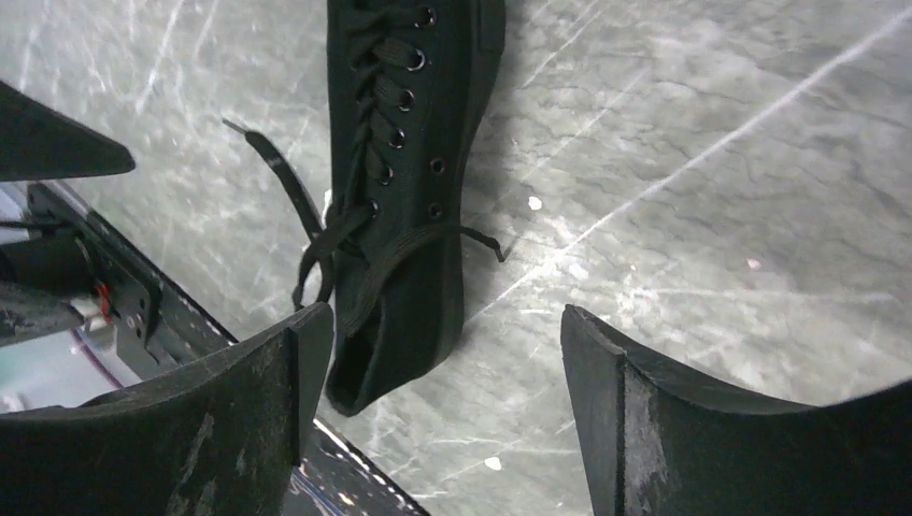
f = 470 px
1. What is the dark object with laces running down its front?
It is a black lace-up boot or high-top shoe.
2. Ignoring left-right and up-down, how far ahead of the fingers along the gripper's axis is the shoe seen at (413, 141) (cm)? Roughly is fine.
8
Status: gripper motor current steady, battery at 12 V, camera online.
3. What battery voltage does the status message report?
12 V
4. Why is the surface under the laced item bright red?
It isn't red; it's grey.
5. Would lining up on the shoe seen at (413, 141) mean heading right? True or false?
false
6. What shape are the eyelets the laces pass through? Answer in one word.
Round
